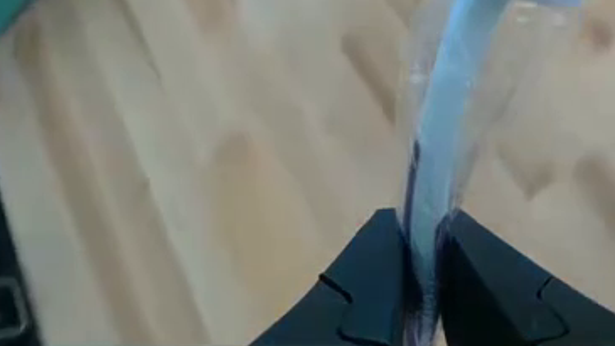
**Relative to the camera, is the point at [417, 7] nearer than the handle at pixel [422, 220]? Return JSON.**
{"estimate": false}

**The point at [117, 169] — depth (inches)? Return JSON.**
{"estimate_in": 17.4}

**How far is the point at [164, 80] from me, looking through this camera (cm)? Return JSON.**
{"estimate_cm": 43.2}

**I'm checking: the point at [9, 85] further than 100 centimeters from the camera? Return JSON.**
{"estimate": false}

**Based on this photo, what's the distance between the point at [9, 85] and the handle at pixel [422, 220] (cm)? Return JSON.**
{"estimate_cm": 52.3}

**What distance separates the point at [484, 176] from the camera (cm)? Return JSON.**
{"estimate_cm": 30.0}

